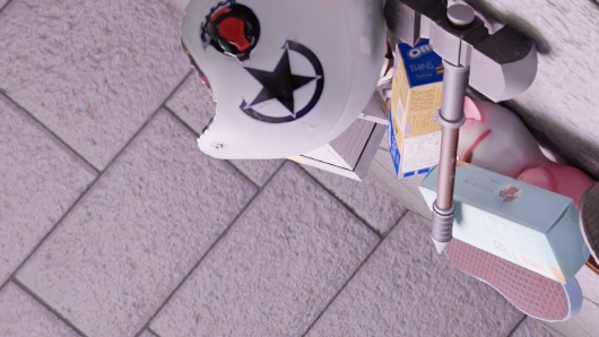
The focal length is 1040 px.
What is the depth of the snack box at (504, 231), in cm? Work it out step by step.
Edge pixels: (421, 182), (590, 253)
Actual size ≈ 18.5 cm
Size in pixels = √((590 - 421)² + (253 - 182)²) = 183 px
Distance = focal length × actual size / size in pixels = 1040 × 18.5 / 183 = 105.1 cm
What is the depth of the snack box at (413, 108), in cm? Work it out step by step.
Edge pixels: (420, 40), (414, 176)
Actual size ≈ 14.3 cm
Size in pixels = √((420 - 414)² + (176 - 40)²) = 136 px
Distance = focal length × actual size / size in pixels = 1040 × 14.3 / 136 = 109.4 cm
